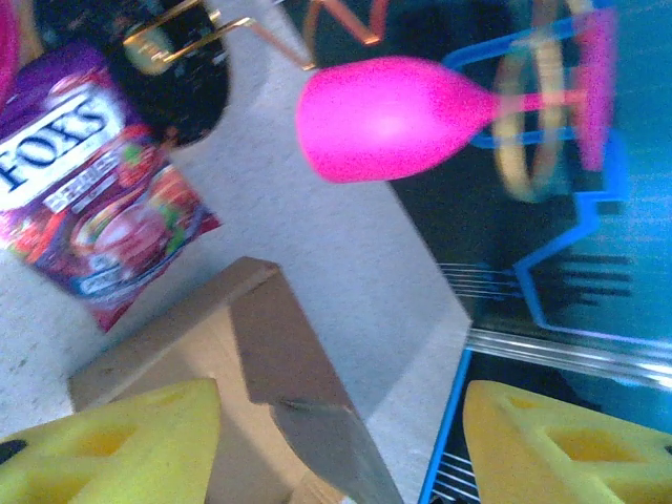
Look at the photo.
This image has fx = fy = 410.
Input: Suppose a toy car drives from the raspberry snack packet at <99, 212> straight to the photo's right side. Does it have to cross the middle of the photo?
Output: Yes.
Input: Scanning the image from left to right, would you reach the raspberry snack packet at <99, 212> after or before the gripper?
Output: Before.
